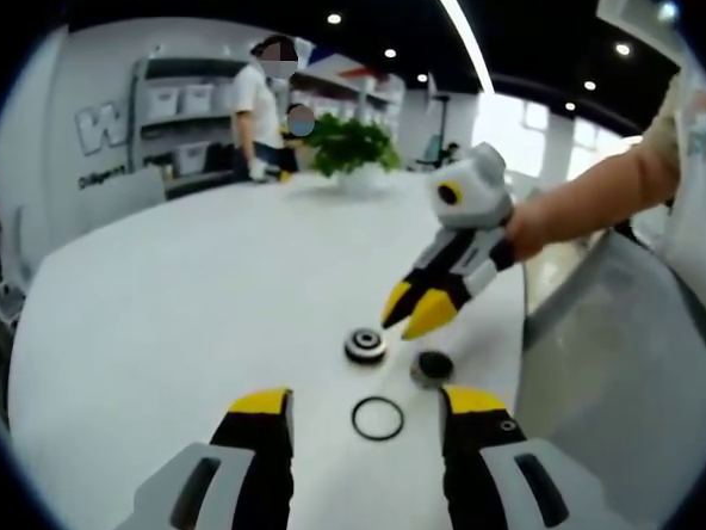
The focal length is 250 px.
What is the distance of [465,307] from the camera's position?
335mm

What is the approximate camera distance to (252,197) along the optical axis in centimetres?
83.4

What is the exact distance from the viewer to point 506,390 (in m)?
0.21

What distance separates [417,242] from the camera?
20.90 inches

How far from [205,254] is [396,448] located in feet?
1.48

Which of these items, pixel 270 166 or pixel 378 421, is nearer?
pixel 378 421

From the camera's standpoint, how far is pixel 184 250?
0.45m

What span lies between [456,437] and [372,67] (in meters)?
4.72

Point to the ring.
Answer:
[376,417]

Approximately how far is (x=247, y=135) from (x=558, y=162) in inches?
200.44

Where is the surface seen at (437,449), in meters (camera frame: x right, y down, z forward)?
(0.068, 0.150, 0.159)

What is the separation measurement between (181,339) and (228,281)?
0.13 meters

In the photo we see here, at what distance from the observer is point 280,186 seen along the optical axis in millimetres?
1000

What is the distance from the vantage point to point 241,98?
39.65 inches

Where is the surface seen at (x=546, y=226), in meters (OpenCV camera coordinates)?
(0.217, -0.046, 0.223)

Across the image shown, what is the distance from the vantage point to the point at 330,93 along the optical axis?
273.8 centimetres

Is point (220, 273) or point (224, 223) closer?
point (220, 273)

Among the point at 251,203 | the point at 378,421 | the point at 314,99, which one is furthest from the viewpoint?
the point at 314,99
